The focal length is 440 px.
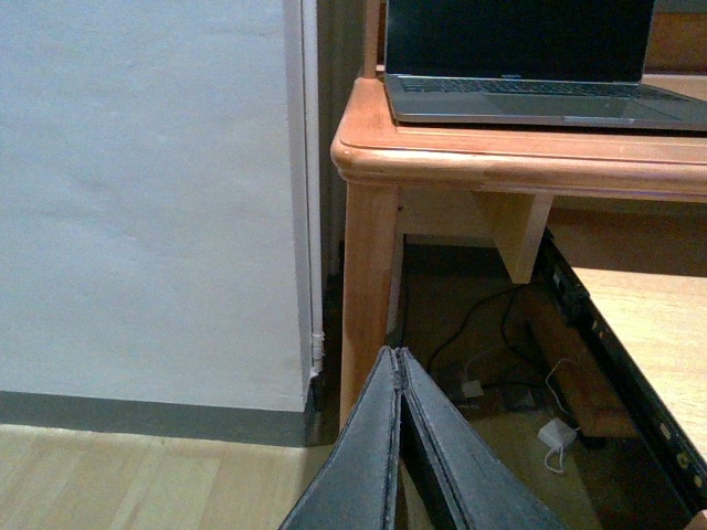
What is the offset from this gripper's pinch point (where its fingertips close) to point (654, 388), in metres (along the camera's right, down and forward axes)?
(0.145, 0.038, 0.121)

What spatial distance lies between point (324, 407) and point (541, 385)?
1.794ft

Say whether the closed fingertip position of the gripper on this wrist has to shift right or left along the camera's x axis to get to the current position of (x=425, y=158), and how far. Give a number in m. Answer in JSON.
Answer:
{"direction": "right", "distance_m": 0.039}

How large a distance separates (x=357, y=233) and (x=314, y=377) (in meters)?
0.663

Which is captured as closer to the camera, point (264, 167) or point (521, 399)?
point (264, 167)

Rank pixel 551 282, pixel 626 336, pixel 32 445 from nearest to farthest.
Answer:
pixel 626 336
pixel 551 282
pixel 32 445

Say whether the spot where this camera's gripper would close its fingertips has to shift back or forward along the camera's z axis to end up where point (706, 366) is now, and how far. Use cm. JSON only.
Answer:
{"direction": "forward", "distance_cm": 13.5}

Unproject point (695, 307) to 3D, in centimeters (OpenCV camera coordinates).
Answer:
(22.2, 2.3, 28.3)

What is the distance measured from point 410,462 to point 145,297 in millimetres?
775

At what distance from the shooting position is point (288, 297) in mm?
755

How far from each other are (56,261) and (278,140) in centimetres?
43.7

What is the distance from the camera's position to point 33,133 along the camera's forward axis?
2.008 feet

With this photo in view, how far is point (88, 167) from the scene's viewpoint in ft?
2.084

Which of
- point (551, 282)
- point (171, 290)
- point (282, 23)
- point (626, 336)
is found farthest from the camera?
point (171, 290)

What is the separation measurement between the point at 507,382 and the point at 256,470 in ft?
2.097

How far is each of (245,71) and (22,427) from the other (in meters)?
0.945

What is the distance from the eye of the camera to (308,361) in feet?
2.959

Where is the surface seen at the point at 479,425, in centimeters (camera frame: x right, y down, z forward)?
(28.8, 35.1, 99.8)

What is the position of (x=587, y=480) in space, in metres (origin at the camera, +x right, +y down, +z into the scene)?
(0.471, 0.422, 0.878)

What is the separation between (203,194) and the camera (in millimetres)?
655

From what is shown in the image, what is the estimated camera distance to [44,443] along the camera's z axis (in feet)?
3.094

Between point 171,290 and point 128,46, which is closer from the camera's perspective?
point 128,46

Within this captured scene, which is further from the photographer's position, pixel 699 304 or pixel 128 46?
pixel 128 46

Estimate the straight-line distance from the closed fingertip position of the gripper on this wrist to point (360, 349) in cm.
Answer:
30.1

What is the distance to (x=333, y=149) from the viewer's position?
0.991ft

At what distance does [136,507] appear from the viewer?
83.1 centimetres

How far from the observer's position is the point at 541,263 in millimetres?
339
